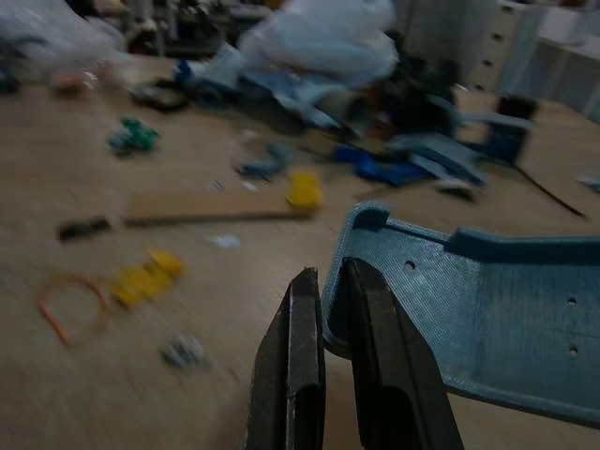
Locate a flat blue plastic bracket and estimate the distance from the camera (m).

(487, 310), 0.124 m

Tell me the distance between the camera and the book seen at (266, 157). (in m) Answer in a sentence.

I can't tell, because I don't see any book.

